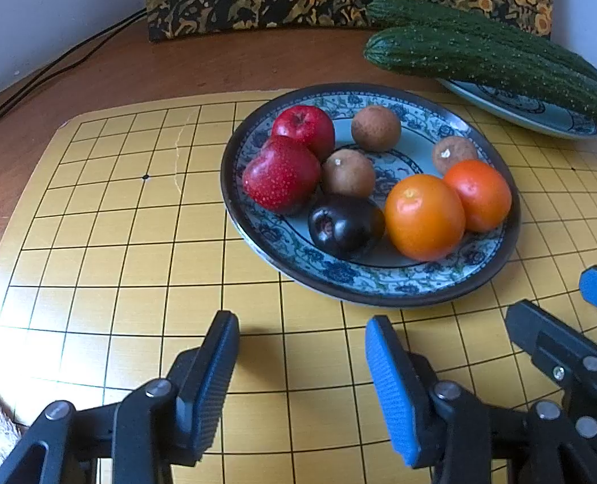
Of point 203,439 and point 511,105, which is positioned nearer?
point 203,439

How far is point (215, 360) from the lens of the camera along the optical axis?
0.091m

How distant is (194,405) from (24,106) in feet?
1.150

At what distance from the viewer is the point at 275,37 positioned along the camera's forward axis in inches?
11.59

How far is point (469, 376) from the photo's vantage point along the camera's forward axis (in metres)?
0.117

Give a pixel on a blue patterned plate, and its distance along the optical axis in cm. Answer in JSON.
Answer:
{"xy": [374, 286], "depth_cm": 13.0}

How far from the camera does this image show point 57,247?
0.487 ft

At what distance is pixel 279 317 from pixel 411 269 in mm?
57

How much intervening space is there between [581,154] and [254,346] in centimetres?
27.4

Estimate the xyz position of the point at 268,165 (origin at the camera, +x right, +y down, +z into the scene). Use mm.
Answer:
(-12, -30, 134)

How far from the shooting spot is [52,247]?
0.487 ft

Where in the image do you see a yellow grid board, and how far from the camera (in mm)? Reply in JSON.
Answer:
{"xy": [86, 214], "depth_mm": 161}

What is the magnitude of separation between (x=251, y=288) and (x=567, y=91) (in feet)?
0.795

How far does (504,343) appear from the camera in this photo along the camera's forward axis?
124 millimetres

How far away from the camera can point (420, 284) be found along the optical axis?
0.131 metres

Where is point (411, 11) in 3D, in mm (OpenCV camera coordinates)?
(97, -198, 240)

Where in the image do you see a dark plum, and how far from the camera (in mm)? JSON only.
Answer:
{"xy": [346, 224], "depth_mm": 124}

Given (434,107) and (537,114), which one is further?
(537,114)

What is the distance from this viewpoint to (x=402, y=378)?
0.080m

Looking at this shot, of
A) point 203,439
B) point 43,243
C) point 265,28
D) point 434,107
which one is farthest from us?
point 265,28
